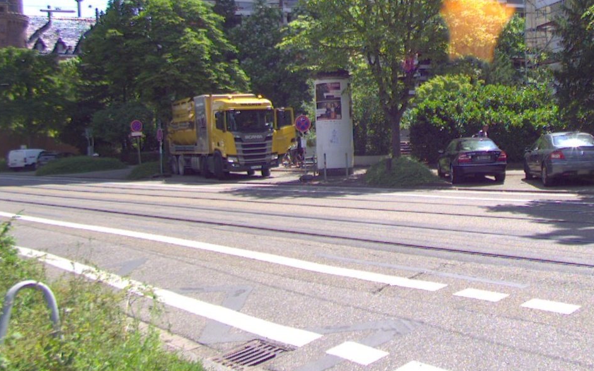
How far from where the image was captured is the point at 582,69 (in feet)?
68.3

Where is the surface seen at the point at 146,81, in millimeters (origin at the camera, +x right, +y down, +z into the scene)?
(-7906, -5367, 34612)

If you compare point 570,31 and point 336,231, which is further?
point 570,31

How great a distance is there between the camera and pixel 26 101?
55927 millimetres

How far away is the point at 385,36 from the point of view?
23.0m

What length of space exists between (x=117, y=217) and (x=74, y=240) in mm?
2833

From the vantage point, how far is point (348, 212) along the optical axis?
12167mm

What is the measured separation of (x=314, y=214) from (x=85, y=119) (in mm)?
46828

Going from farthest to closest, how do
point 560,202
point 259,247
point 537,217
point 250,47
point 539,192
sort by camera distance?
point 250,47, point 539,192, point 560,202, point 537,217, point 259,247

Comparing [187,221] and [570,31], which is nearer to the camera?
[187,221]

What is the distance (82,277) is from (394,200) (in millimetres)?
7444

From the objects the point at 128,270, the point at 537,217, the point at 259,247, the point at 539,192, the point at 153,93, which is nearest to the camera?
the point at 128,270

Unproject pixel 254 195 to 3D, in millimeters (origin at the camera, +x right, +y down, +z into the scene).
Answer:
(-1105, 257, 17283)

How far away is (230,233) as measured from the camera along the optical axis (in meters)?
10.3

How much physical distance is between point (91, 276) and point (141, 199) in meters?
10.2

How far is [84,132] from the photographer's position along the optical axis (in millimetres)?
57701

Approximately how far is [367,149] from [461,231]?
2282cm

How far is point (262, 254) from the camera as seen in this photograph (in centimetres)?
849

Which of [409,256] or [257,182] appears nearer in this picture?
[409,256]

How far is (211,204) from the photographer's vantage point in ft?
50.7

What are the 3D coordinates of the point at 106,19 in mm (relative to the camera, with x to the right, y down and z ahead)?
(-10300, -8799, 35715)

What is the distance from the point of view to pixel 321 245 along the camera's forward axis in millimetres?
8656

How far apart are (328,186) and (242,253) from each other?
424 inches
